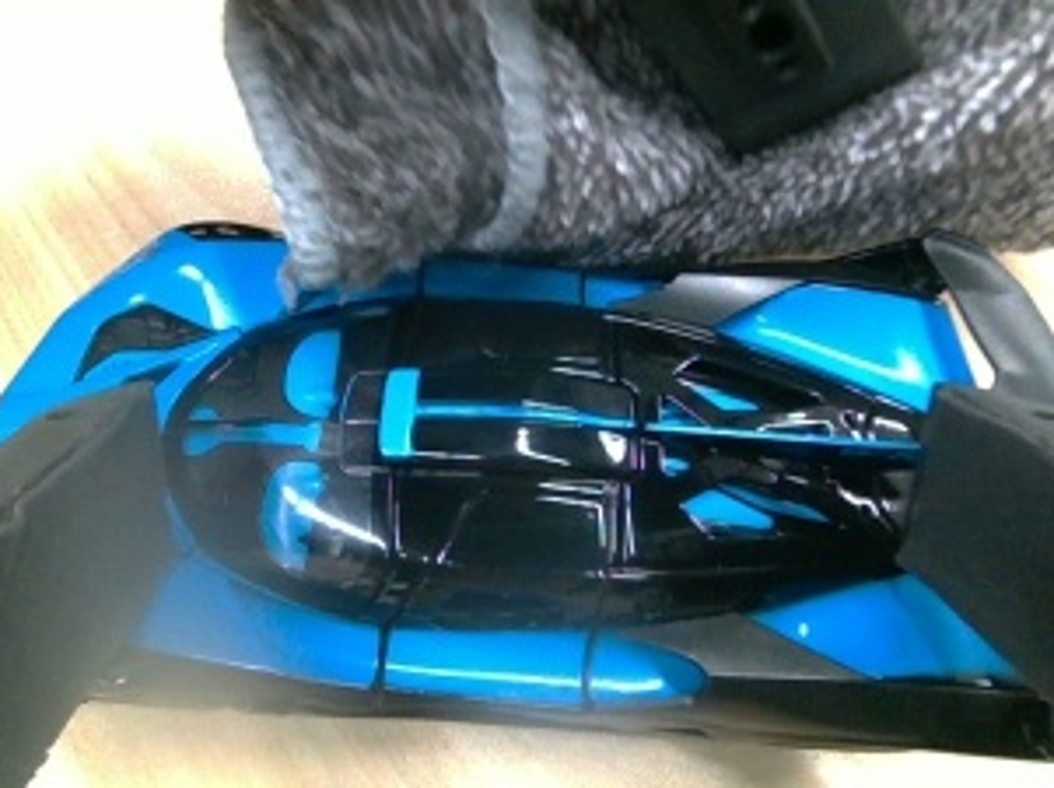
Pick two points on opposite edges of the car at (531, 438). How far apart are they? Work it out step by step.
Physical size: about 6.0 cm
Edges: (526, 720), (535, 265)
Apparent size = sqrt((535 - 526)^2 + (720 - 265)^2) = 455 px
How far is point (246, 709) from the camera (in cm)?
8.7
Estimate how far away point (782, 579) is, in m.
0.089
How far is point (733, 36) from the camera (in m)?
0.085
